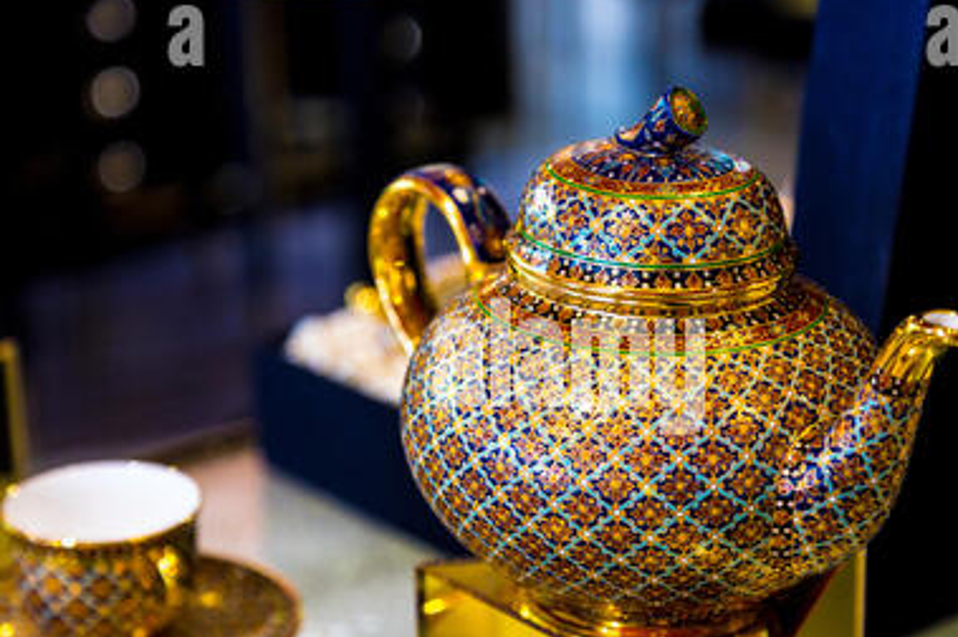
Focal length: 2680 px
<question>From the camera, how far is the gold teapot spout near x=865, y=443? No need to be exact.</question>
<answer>Roughly 90cm.</answer>
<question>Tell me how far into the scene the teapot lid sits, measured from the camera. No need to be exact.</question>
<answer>Roughly 89cm.</answer>
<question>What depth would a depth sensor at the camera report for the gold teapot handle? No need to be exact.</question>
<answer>Roughly 103cm.</answer>
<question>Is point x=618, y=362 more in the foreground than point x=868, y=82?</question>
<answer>Yes.</answer>
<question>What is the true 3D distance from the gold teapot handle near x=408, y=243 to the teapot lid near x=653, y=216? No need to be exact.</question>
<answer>Roughly 16cm.</answer>
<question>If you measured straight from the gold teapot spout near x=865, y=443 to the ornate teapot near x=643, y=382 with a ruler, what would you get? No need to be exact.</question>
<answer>Roughly 8cm.</answer>
